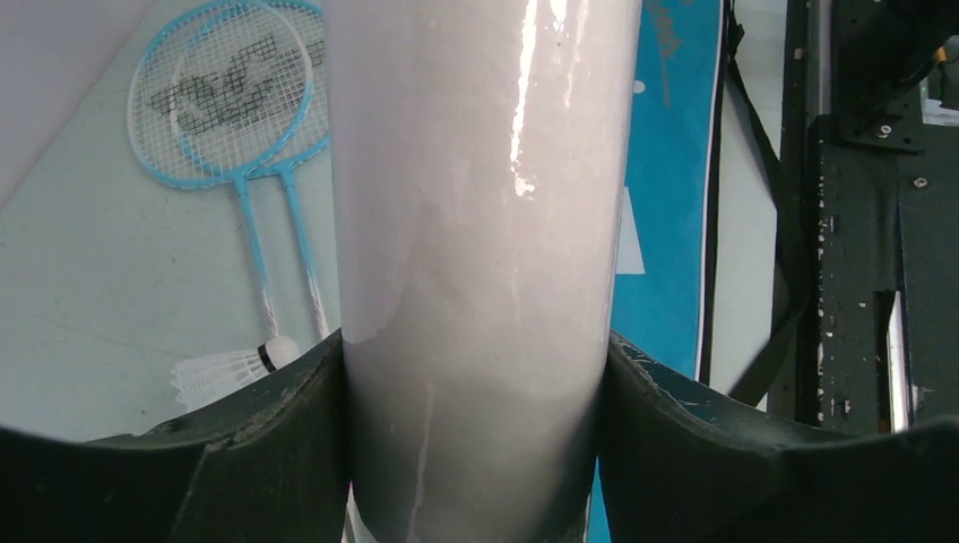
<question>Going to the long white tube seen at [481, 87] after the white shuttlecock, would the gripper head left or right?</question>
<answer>right</answer>
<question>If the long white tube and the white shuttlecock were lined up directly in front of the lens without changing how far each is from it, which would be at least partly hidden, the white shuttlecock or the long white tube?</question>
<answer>the white shuttlecock</answer>
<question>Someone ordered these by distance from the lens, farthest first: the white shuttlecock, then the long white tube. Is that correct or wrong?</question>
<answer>correct</answer>
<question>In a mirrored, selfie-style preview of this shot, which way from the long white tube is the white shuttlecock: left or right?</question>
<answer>right</answer>
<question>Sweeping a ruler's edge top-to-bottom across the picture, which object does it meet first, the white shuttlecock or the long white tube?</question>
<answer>the long white tube</answer>
